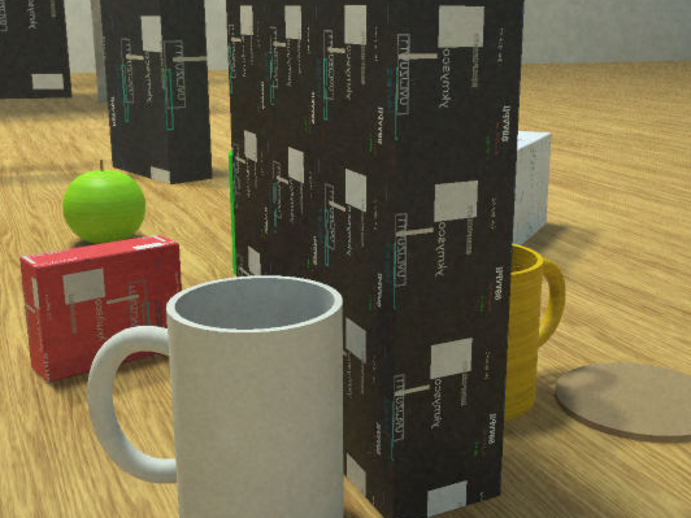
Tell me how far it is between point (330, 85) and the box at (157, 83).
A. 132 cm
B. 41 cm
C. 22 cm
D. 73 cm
D
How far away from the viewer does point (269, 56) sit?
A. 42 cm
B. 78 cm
A
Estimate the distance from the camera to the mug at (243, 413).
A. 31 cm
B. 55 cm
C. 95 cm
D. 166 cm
A
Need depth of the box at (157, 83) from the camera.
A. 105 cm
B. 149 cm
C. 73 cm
A
